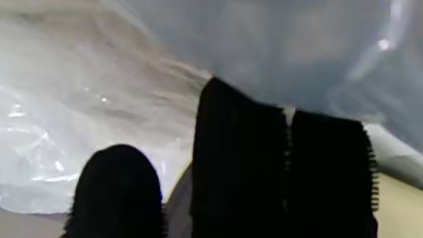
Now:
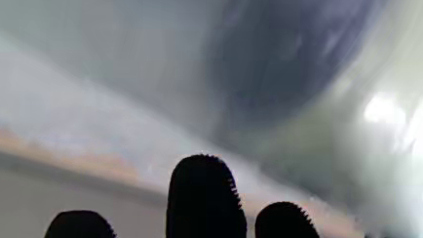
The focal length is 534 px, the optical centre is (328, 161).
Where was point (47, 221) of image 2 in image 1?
out of view
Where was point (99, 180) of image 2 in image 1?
out of view
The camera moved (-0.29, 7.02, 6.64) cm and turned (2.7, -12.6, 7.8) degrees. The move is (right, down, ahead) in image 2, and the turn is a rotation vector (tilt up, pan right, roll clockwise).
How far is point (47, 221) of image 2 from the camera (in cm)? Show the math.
Same point in image 1: out of view, so can't triangulate
Depth by eye ~ 44.0 cm
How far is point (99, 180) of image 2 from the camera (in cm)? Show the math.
Same point in image 1: out of view, so can't triangulate
Depth by eye ~ 48.0 cm
